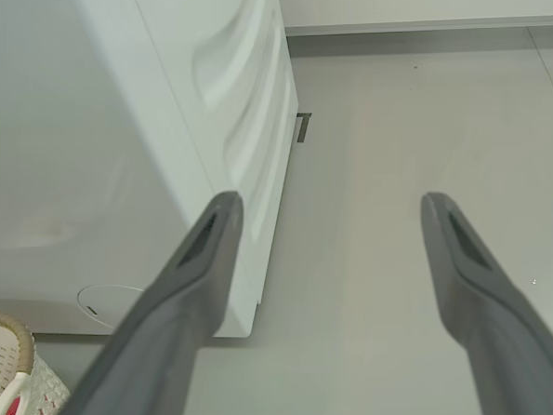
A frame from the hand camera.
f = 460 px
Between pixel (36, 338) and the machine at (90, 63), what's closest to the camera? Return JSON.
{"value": "machine at (90, 63)"}
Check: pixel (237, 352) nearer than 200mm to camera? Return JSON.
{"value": false}
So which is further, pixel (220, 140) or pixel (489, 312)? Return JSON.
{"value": "pixel (220, 140)"}
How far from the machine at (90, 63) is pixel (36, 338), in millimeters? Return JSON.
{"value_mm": 439}
